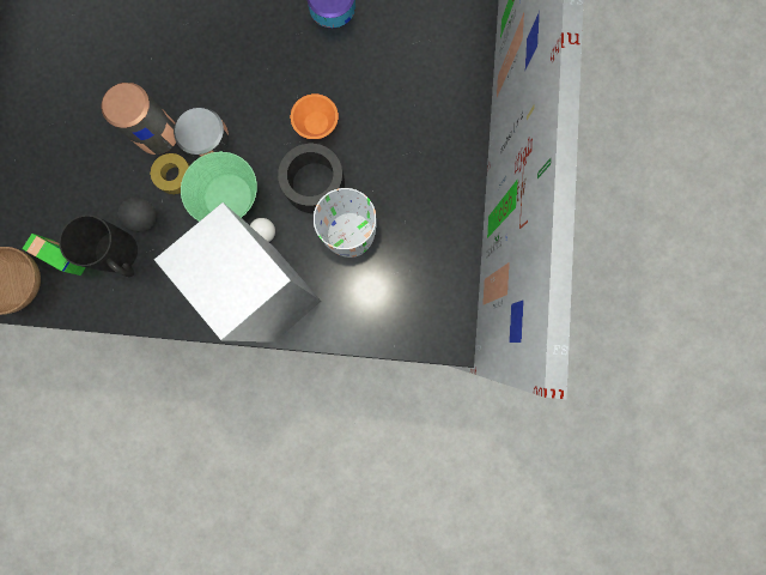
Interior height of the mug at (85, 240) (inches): 3
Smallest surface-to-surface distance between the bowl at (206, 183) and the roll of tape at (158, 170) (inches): 1
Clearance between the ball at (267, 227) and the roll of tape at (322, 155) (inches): 2
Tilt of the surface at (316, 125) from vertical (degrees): 90
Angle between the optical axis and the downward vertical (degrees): 7
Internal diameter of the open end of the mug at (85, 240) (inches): 3
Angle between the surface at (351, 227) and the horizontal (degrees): 0
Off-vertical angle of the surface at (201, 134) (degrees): 90
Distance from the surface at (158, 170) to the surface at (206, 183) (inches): 3
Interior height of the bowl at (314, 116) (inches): 1
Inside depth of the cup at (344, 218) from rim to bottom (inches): 4
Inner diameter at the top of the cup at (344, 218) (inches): 4
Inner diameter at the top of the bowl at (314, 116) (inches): 3
